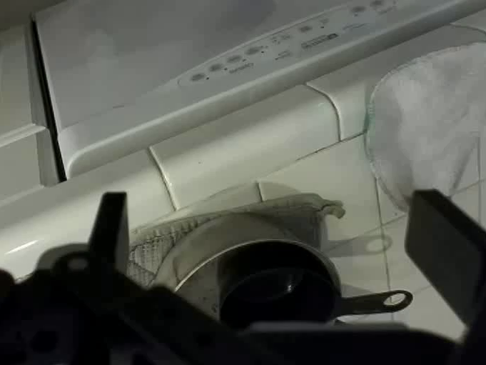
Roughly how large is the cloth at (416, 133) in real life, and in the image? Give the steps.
Real span: about 14.2 cm
Endpoints: (384, 193), (465, 45)
Span in the image = sqrt((465 - 384)^2 + (193 - 45)^2) = 169 px
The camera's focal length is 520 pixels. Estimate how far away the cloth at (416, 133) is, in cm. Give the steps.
Depth = focal length * real span / span in the image = 520 * 14.2 / 169 = 43.7 cm
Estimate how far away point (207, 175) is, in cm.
43.1
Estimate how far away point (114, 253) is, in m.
0.127
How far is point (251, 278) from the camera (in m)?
0.420
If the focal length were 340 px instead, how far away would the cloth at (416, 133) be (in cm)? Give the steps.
Depth = focal length * real span / span in the image = 340 * 14.2 / 169 = 28.6 cm
